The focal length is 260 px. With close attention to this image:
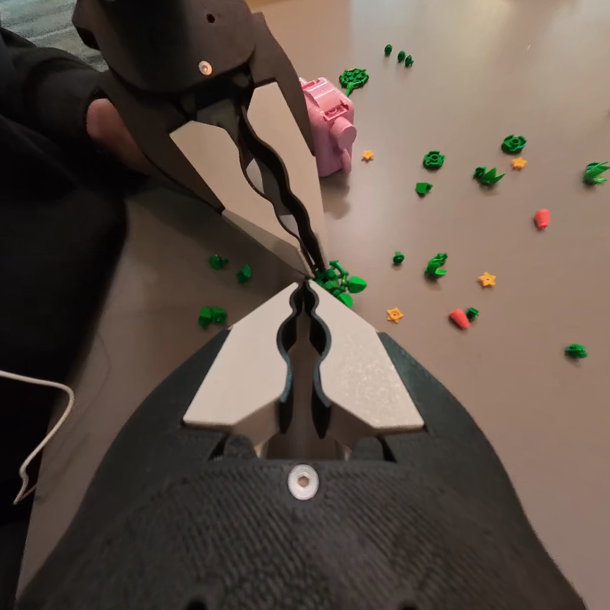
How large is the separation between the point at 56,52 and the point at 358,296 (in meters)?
0.321

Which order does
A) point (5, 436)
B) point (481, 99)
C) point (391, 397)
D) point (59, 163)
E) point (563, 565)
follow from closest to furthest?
point (391, 397) < point (563, 565) < point (5, 436) < point (59, 163) < point (481, 99)

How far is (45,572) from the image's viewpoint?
42 mm

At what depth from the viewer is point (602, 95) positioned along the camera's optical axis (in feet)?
0.713

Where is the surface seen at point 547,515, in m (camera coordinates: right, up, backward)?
(0.116, -0.101, -0.123)

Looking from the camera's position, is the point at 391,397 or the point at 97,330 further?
the point at 97,330

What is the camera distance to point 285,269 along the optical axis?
192mm

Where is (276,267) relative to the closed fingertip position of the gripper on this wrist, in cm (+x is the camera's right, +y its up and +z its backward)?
(-2.2, 1.4, -4.1)

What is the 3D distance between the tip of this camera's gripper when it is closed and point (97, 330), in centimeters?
16.4

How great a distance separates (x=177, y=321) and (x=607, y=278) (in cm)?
28.5

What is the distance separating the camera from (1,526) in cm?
15.2

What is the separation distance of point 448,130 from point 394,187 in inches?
3.09

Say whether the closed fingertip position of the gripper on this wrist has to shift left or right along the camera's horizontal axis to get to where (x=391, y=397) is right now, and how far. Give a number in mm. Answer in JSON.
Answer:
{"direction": "right", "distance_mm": 24}

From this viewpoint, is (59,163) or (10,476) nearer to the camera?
(10,476)

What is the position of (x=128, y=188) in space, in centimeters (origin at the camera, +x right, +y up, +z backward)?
(-17.0, 11.2, -24.6)

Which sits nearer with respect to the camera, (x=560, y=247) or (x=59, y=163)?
(x=560, y=247)

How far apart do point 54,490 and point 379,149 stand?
1.109ft

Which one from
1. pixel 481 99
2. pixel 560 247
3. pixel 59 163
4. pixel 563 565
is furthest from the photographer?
pixel 481 99

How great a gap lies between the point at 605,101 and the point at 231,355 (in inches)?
14.07

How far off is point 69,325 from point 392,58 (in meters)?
0.388

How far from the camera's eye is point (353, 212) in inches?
8.04

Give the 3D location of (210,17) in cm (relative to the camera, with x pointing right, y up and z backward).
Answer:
(-4.5, 13.6, -12.1)

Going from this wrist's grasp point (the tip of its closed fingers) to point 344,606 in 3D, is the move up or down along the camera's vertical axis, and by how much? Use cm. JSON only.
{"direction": "down", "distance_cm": 5.8}

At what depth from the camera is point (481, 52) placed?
0.257m

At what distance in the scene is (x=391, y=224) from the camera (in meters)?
0.196

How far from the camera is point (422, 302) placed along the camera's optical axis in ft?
0.557

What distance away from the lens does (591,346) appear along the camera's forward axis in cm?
14.7
